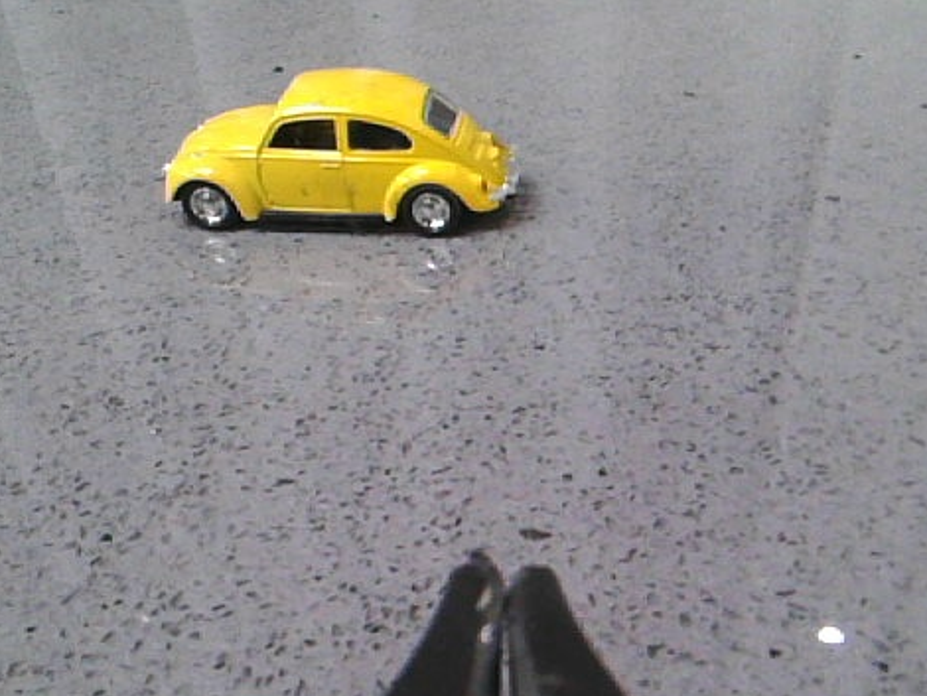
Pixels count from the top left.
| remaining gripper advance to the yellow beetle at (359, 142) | 19.7 centimetres |
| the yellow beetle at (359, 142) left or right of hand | Left |
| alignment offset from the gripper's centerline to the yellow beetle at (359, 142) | 4.0 centimetres to the left and 3.3 centimetres up |
